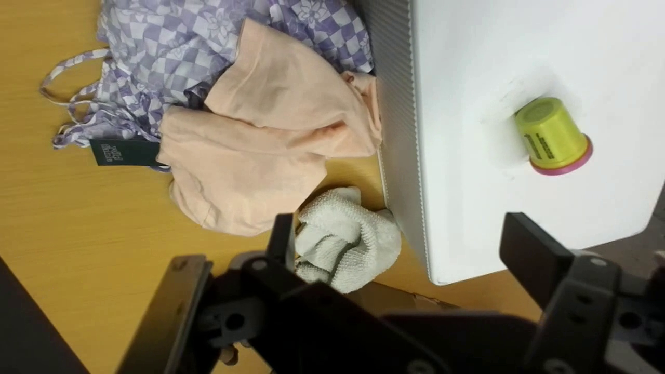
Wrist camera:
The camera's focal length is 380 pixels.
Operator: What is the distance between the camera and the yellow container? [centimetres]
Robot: About 31.3 cm.
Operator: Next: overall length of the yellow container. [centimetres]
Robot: Roughly 6.8 cm.
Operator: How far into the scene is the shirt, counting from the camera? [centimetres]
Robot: 41.8 cm, roughly.
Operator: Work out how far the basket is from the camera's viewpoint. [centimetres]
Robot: The basket sits about 38.9 cm away.
